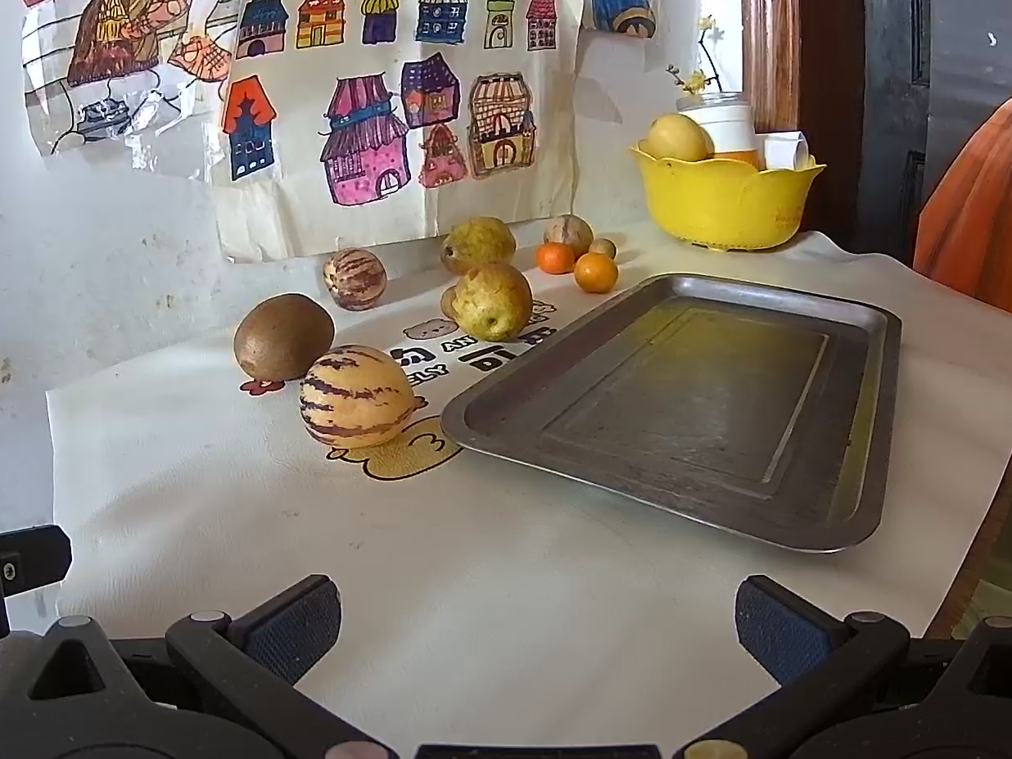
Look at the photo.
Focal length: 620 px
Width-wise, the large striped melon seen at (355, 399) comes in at 0.053m.
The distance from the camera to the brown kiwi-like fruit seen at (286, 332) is 0.348m.
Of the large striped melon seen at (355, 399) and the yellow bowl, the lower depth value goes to the large striped melon.
